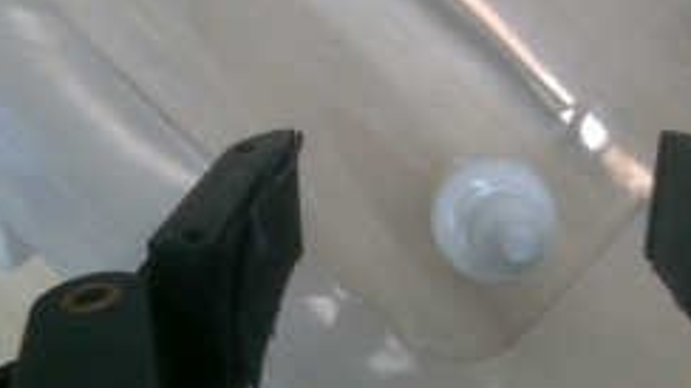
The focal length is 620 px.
> Hey, how wide's the round white plastic bulb (centimeters)? Roughly is fine.
4 centimeters.
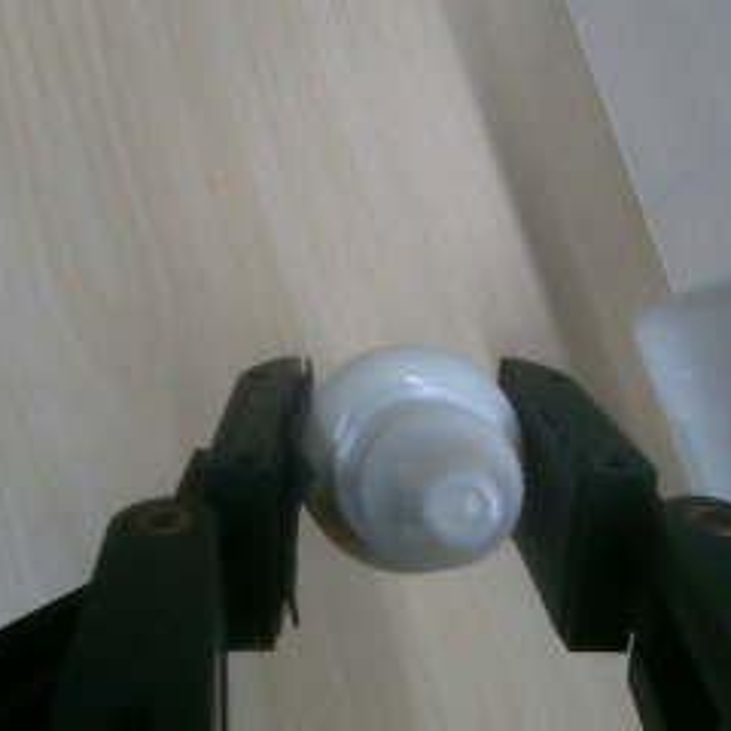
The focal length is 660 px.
> Hey, how wide's the small white bottle (centimeters)? Roughly is fine.
3 centimeters.
